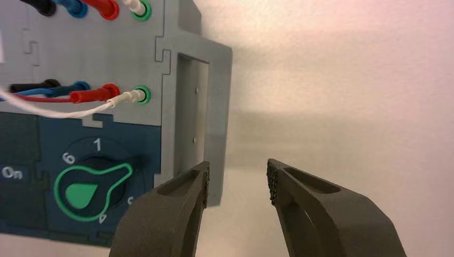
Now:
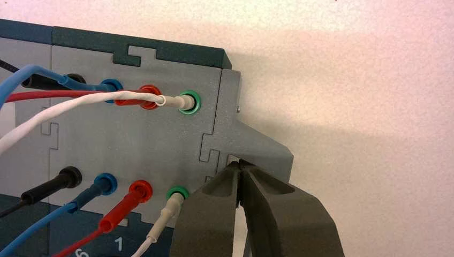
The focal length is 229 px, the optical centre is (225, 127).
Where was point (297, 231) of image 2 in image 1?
on the gripper
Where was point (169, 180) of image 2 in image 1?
[133, 81]
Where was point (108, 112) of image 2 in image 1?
[78, 27]
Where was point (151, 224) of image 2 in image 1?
[122, 123]
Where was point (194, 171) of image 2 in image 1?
[152, 70]
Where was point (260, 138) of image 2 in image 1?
[201, 35]
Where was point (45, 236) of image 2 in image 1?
[36, 145]
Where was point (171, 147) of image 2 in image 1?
[131, 51]
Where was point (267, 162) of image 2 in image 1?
[210, 55]
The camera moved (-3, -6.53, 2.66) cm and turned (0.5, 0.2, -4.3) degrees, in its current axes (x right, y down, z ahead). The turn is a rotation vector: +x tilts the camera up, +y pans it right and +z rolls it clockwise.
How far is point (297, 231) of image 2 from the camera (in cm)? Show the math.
Same point in image 1: it moves with the camera, so can't triangulate
Depth ≈ 7.0 cm
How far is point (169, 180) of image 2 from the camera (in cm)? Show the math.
Same point in image 1: (133, 81)
Lens distortion: small
With the camera's turn undone = (133, 81) rotated by (-0.5, -0.2, 4.3) degrees = (136, 76)
Parallax in y = 76 - 180 = -104 px
Pixels from centre = 76 - 127 = -51 px
Depth = (focal length * move down - pixels from centre * move ahead) / parallax = (229 * (-6.53) - (-51) * 2.66) / (-104) = (-1495.37 - (-135.66)) / (-104) = -1359.71 / (-104) = 13.1 cm
